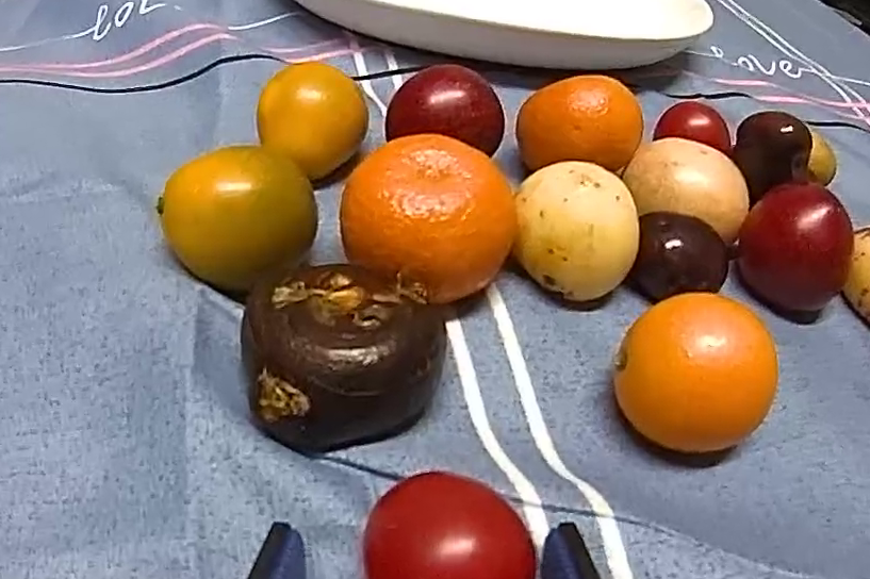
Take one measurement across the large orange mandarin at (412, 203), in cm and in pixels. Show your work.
Real span ≈ 4.4 cm
Opposite edges: (351, 173), (508, 252)
Span in the image = √((508 − 351)² + (252 − 173)²) = 176 px
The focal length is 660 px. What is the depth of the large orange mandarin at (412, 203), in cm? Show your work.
Depth = focal length × real span ÷ span in the image = 660 × 4.4 ÷ 176 = 16.5 cm
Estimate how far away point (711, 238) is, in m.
0.177
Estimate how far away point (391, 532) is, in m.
0.108
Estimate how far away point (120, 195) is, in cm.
18.3
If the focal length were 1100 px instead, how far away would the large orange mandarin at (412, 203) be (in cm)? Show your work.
Depth = focal length × real span ÷ span in the image = 1100 × 4.4 ÷ 176 = 27.5 cm
